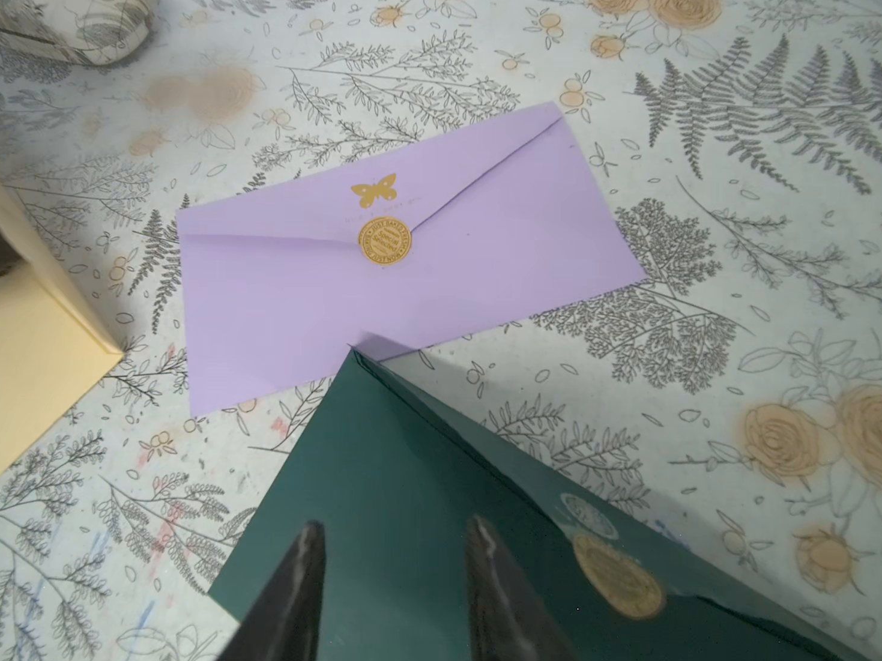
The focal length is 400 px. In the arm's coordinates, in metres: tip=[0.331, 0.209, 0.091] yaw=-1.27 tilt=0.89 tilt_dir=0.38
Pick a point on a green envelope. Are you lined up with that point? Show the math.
Green envelope: pixel (416, 451)
Going straight down, the gripper lands at: (414, 528)
Offset right in the image ≈ 0.001 m
Offset up in the image ≈ 0.027 m
Image right, in the arm's axes = (cos(yaw), sin(yaw)) = (cos(-1.27), sin(-1.27)) = (0.296, -0.955)
Image up, in the arm's axes = (-sin(yaw), cos(yaw)) = (0.955, 0.296)
Move = offset right × image right + offset up × image up = 0.001 × (0.296, -0.955) + 0.027 × (0.955, 0.296) = (0.026, 0.007) m
Goal = tip + move = (0.331, 0.209) + (0.026, 0.007) = (0.357, 0.216) m
Length of the move = √(0.026² + 0.007²) = 0.027 m
Lined up (within 0.02 m)? 0.027 ≥ 0.02, so no
